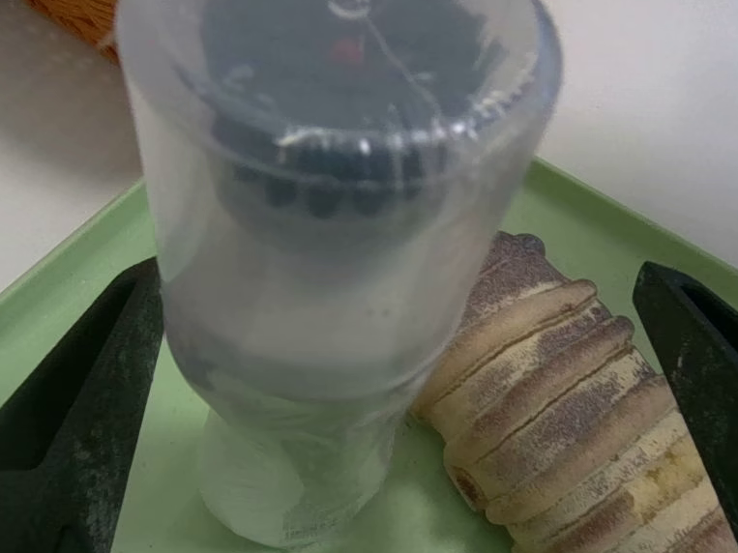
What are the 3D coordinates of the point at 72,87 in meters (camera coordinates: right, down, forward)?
(-0.121, -0.077, 0.251)

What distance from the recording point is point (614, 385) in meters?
0.161

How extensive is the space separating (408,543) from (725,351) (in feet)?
0.360

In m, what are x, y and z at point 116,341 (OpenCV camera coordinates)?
(-0.039, 0.010, 0.094)

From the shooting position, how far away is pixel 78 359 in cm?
9.1

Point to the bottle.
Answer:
(318, 333)

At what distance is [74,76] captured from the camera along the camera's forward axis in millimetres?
255

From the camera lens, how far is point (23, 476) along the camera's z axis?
0.071 meters

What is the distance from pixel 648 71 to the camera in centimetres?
30.4

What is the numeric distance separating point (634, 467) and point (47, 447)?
0.129 m

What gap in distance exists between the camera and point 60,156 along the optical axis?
232 mm

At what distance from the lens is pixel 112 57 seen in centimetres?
25.7

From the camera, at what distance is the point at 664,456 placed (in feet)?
0.502

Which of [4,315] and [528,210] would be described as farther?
[528,210]

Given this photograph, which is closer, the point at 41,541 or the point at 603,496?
the point at 41,541

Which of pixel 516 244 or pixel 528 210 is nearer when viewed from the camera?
pixel 516 244

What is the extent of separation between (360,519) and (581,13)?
276 millimetres
